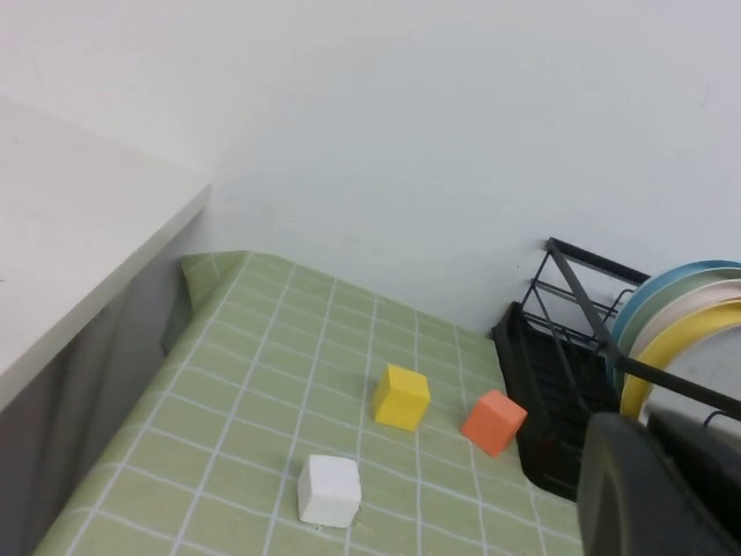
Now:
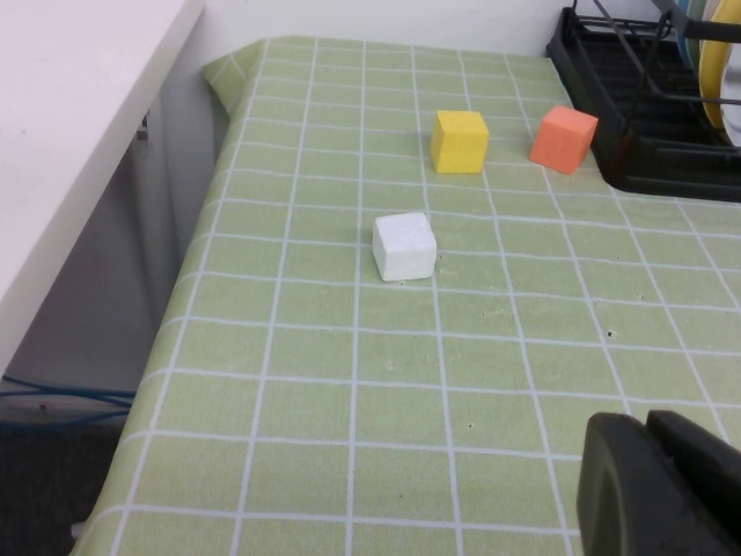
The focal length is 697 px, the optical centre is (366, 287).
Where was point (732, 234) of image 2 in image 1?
out of view
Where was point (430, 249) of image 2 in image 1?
[353, 500]
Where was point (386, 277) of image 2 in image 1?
[303, 517]
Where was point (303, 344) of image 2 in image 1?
out of view
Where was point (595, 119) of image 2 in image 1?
[525, 412]
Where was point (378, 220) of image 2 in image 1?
[311, 457]
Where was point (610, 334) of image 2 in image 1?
out of view
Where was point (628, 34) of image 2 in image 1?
[564, 340]
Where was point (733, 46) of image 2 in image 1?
[654, 386]
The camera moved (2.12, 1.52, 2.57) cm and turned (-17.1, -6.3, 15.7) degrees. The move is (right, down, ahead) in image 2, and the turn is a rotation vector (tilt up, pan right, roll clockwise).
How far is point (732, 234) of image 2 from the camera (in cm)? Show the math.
Match in image 1: out of view, so can't triangulate
Depth ≈ 52.9 cm
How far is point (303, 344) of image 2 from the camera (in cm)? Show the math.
Match in image 1: out of view, so can't triangulate
Depth ≈ 41.0 cm
